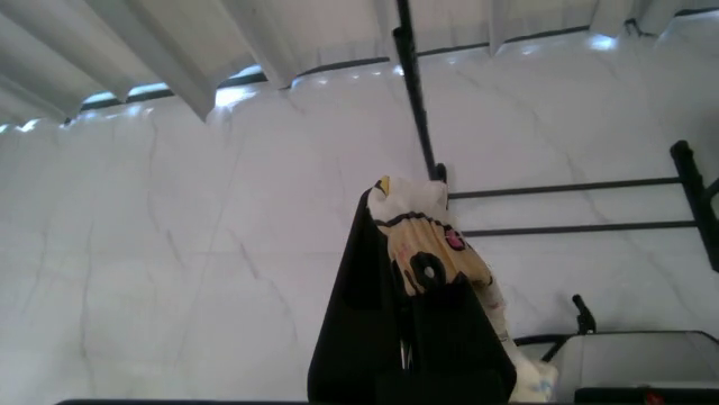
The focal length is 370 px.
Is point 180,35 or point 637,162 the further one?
point 180,35

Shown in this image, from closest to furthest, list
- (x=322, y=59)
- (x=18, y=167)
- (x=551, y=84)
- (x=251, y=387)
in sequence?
(x=251, y=387)
(x=551, y=84)
(x=322, y=59)
(x=18, y=167)

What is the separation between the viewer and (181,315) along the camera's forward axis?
131.9 centimetres

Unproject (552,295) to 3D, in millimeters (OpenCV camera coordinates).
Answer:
(553, 258, 1031)

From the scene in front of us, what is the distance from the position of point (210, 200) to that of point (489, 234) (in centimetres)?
111.3

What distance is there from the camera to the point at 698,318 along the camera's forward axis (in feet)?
3.012

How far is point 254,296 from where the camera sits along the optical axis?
1.281 meters

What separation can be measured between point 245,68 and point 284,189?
0.633m

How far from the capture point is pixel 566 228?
110.2 centimetres

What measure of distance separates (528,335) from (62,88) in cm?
238.9

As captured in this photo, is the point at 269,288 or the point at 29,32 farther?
the point at 29,32

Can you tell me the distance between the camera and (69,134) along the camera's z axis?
202.5cm

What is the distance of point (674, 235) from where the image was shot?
1016 mm

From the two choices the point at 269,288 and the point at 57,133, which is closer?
the point at 269,288

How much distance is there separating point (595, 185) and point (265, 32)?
133.1 centimetres

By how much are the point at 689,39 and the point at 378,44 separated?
3.695ft

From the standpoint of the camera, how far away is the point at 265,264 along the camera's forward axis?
52.36 inches

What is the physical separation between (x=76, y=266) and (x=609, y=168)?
6.911ft

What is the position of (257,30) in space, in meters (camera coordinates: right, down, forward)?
(-0.395, -0.687, 1.430)

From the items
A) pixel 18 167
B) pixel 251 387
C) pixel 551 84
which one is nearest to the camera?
pixel 251 387

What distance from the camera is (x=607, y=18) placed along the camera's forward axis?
131.2cm

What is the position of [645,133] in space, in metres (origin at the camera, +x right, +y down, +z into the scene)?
(0.936, -0.233, 1.173)

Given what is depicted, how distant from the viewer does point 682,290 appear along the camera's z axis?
3.131 feet
